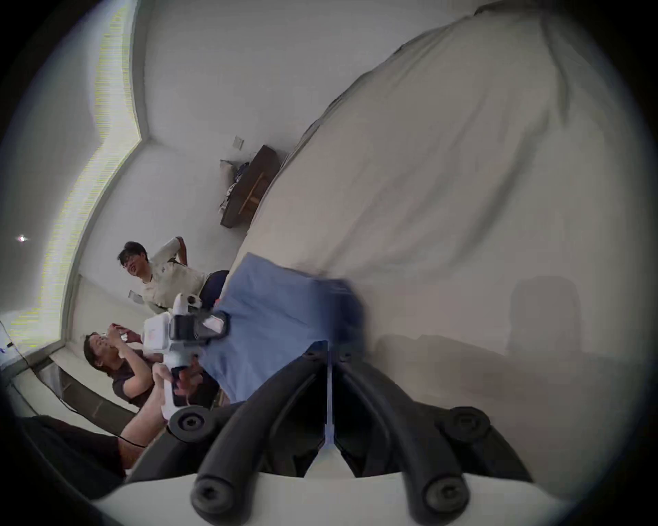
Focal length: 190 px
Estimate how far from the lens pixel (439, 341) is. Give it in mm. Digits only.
103
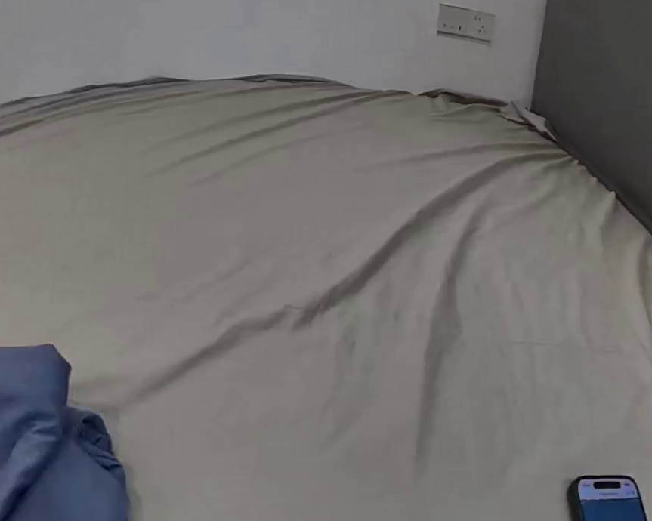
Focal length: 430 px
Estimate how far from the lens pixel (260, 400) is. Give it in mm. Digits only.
306
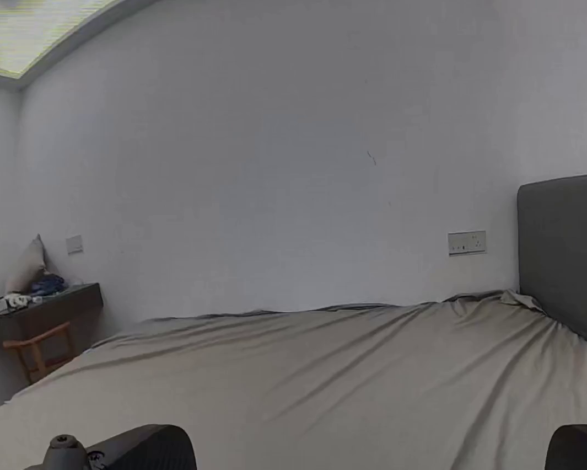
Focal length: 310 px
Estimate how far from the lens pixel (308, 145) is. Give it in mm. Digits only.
1353
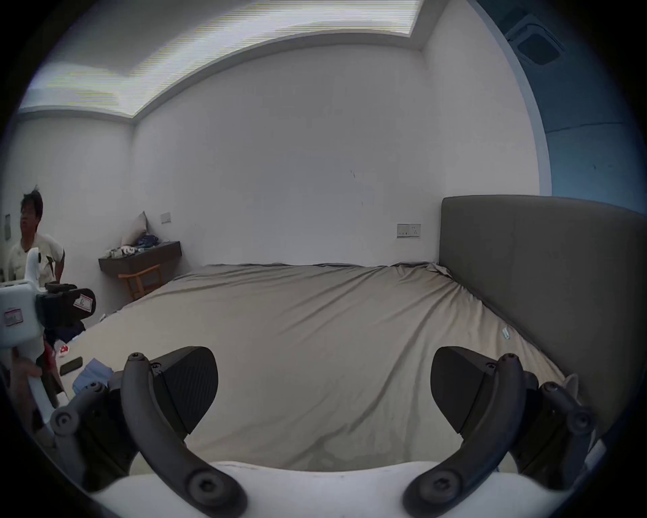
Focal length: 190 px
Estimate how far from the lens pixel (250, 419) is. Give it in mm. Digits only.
309
